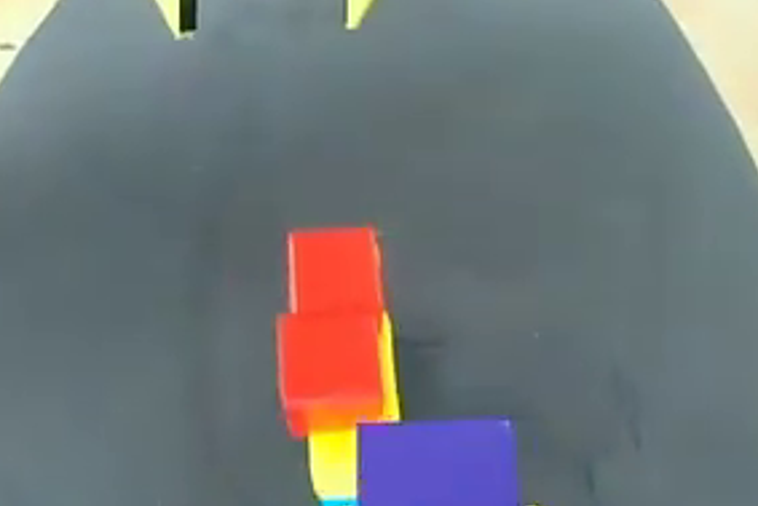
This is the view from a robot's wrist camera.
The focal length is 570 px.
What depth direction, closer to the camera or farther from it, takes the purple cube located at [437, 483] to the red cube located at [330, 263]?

farther

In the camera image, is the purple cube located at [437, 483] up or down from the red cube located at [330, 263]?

down

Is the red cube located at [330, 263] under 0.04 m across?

yes

